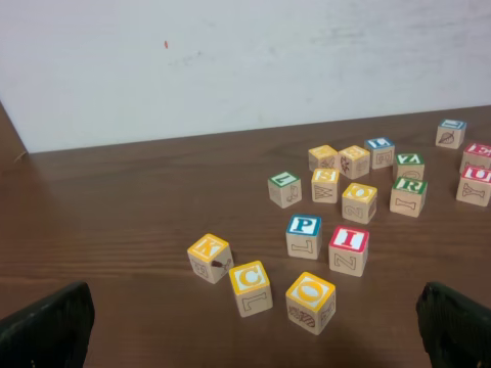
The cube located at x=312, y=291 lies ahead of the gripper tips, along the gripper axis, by 124 millimeters.
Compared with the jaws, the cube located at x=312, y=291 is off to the right.
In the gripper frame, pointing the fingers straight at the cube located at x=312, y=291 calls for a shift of 47 millimeters right and 116 millimeters down.
